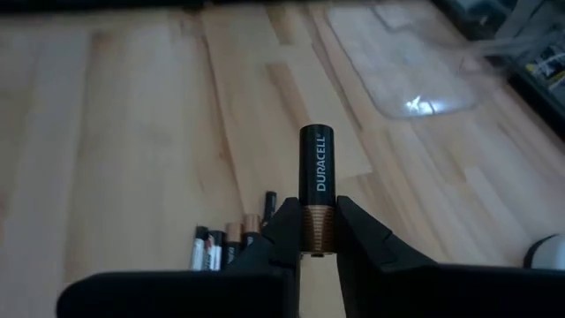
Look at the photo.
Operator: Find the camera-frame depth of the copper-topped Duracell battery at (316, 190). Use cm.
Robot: 10.5 centimetres
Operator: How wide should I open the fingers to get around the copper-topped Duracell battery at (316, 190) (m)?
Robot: 0.013 metres
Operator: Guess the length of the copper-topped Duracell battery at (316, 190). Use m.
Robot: 0.049 metres
